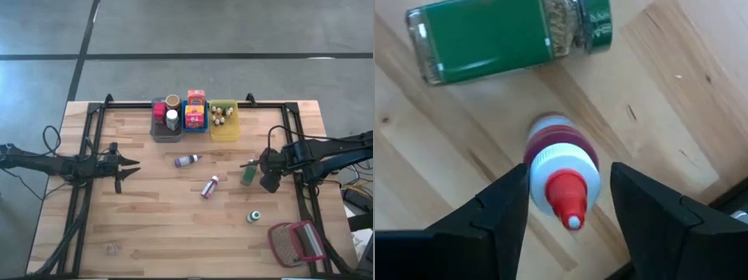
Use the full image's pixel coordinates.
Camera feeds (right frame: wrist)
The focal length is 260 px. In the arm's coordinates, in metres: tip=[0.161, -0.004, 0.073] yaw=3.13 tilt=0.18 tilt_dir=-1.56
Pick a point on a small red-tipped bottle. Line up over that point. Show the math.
Small red-tipped bottle: at (564, 182)
Where the gripper would land: (575, 177)
Gap right in the picture ≈ -0.006 m
Gap up in the picture ≈ 0.003 m
Picture right, in the arm's axes = (cos(yaw), sin(yaw)) = (cos(3.13), sin(3.13)) = (-1.000, 0.012)
Picture up, in the arm's axes = (-sin(yaw), cos(yaw)) = (-0.012, -1.000)
Move = gap right × picture right + gap up × picture up = -0.006 × (-1.000, 0.012) + 0.003 × (-0.012, -1.000) = (0.006, -0.003) m
New position = tip + move = (0.161, -0.004) + (0.006, -0.003) = (0.167, -0.007) m
Distance to move = √(0.006² + (-0.003)²) = 0.007 m
Lined up before moving (within 0.02 m)? 0.007 < 0.02, so yes
